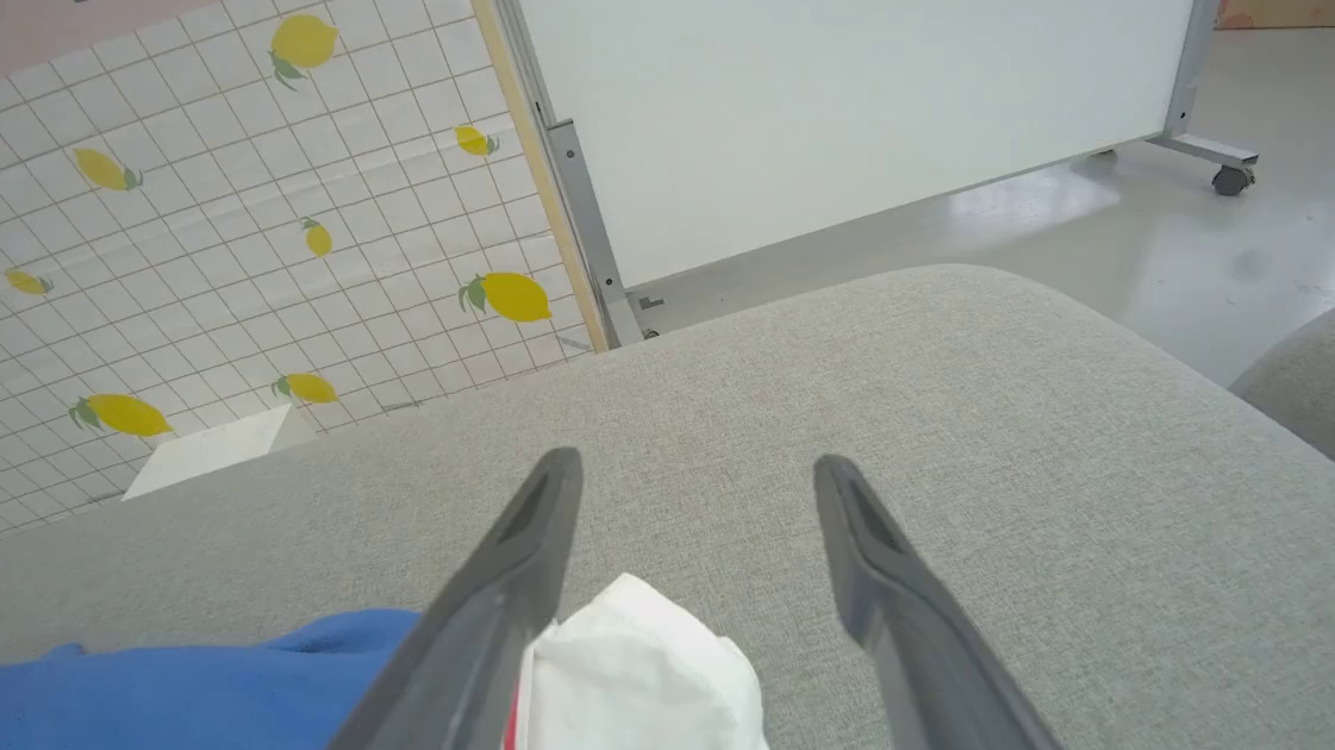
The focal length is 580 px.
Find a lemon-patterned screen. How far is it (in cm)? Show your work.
Pixel: (212, 260)
Edges: (124, 34), (241, 415)
Size in the image = √((241 − 124)² + (415 − 34)²) = 399 px
Actual size ≈ 49.2 cm
Distance from the camera = focal length × actual size / size in the image = 580 × 49.2 / 399 = 71.5 cm
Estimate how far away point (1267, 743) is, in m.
0.163
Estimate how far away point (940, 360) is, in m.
0.315
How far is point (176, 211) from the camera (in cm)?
68.5
